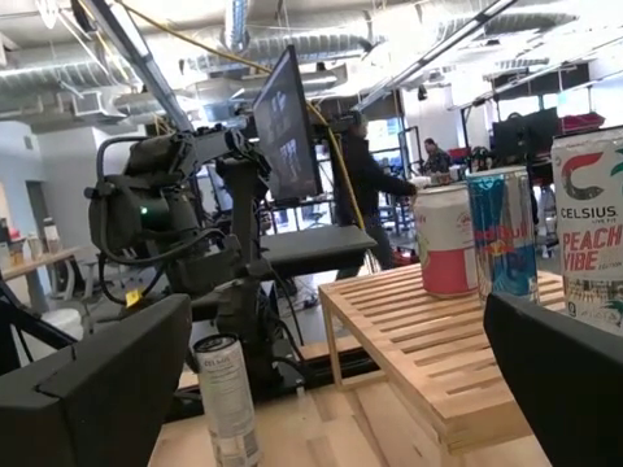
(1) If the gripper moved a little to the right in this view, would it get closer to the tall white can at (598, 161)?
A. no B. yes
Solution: B. yes
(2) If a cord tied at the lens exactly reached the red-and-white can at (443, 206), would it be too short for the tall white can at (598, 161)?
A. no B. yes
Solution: A. no
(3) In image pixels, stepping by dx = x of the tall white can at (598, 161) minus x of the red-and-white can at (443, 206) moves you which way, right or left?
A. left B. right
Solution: B. right
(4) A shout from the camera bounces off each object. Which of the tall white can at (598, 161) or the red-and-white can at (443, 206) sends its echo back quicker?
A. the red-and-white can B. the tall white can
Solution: B. the tall white can
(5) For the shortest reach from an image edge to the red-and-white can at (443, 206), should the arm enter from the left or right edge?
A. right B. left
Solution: A. right
